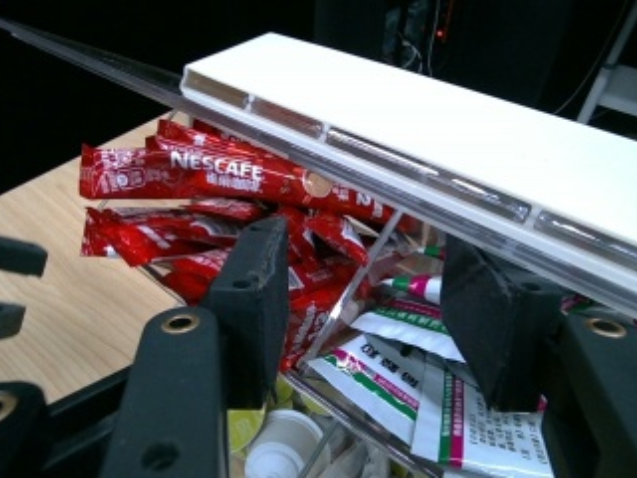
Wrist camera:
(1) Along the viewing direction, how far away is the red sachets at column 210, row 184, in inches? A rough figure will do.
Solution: 7 inches
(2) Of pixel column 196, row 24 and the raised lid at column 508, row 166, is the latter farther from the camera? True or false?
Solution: false
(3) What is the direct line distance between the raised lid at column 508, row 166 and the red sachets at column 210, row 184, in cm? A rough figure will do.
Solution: 12 centimetres
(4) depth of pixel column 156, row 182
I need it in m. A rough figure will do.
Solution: 0.19 metres
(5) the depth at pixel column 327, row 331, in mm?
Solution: 159 millimetres
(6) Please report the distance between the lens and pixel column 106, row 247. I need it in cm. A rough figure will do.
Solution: 18 centimetres
